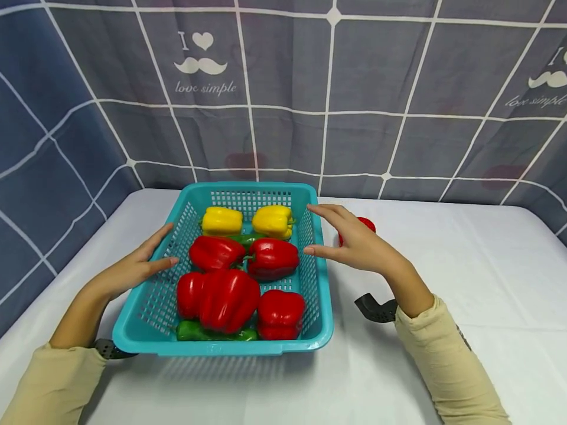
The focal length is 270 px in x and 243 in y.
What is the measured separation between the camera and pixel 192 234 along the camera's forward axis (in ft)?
1.75

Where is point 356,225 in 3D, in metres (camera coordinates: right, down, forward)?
(0.098, 0.020, 0.360)

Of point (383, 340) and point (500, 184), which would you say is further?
point (500, 184)

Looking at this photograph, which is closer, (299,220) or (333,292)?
(333,292)

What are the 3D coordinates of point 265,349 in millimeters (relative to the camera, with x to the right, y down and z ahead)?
(-21, 178, 319)

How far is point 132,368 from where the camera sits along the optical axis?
0.39m

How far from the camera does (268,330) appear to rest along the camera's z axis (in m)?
0.36

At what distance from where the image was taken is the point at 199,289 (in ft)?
1.36

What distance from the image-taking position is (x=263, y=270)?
1.526ft

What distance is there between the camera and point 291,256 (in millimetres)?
502

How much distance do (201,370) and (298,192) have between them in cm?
36.8

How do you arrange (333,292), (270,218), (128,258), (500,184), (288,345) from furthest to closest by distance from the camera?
(500,184) > (270,218) > (333,292) > (128,258) > (288,345)

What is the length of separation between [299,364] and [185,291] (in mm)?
205

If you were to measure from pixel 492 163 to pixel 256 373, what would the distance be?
66.7 cm

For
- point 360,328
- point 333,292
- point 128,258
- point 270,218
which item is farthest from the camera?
point 270,218

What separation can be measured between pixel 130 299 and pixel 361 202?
539mm

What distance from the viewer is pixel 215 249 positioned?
463 mm

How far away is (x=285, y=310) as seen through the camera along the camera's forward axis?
0.38 m

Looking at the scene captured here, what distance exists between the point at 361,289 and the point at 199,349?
0.945 feet

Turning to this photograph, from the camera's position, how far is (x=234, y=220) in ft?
1.78

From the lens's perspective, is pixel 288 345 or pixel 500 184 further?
pixel 500 184

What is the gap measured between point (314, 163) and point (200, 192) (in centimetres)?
25.8

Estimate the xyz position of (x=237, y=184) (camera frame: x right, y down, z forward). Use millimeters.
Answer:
(-93, -63, 565)
